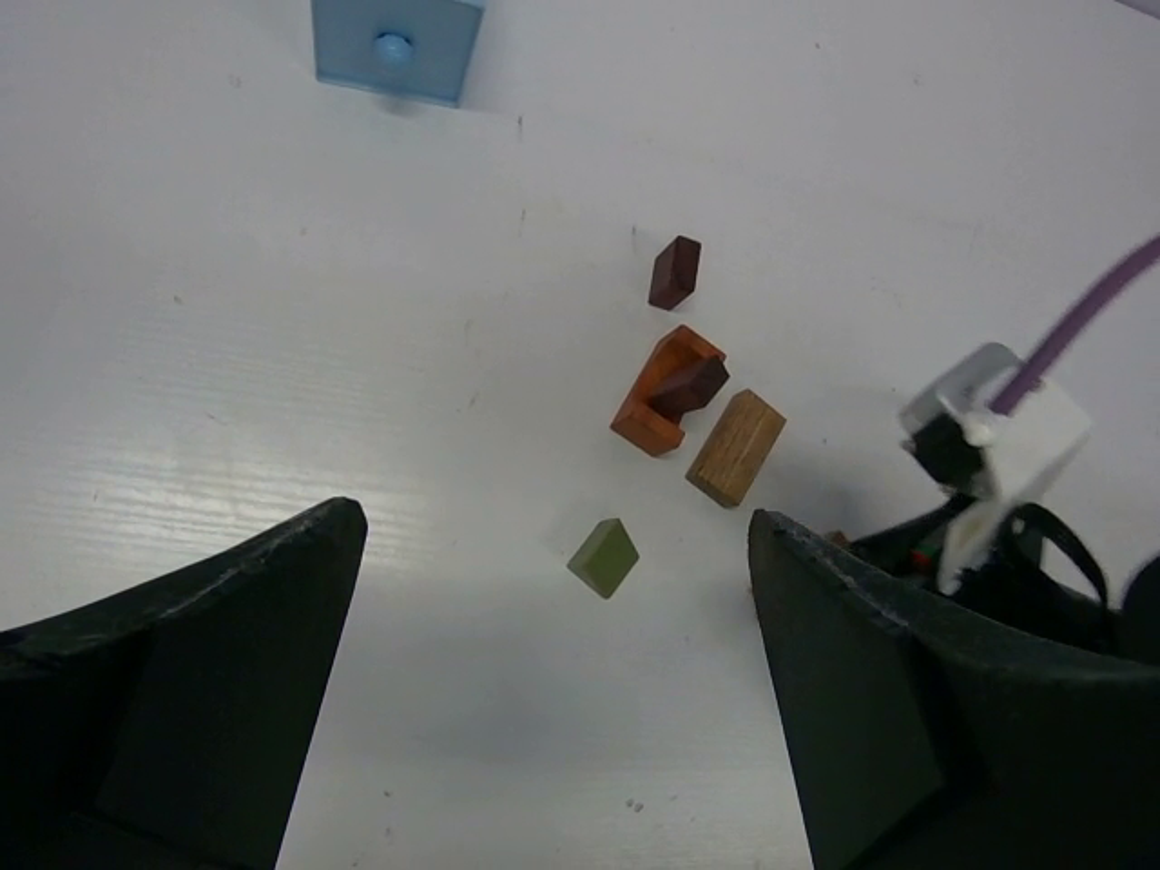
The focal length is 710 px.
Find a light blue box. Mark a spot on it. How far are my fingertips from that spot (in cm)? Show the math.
Where the fingertips would meet: at (550, 521), depth ≈ 14.9 cm
Light blue box: at (385, 46), depth ≈ 32.7 cm
Ahead = object depth − fingertip depth = 32.7 − 14.9 = 17.8 cm
Right of the fingertips ≈ -8.4 cm
Down from the fingertips ≈ -20.0 cm
Straight-line distance = √(ahead² + right² + down²) = √(17.8² + (-8.4)² + (-20.0)²) = 28.1 cm
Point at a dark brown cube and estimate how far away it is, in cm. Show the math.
Position in the image: (675, 272)
Edge pixels: (669, 308), (682, 237)
Apparent size = √((682 − 669)² + (308 − 237)²) = 72 px
Real size ≈ 3.8 cm
Distance = focal length × real size ÷ apparent size = 710 × 3.8 ÷ 72 = 37.5 cm
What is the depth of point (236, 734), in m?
0.099
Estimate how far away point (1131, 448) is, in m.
0.494
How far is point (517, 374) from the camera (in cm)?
36.5
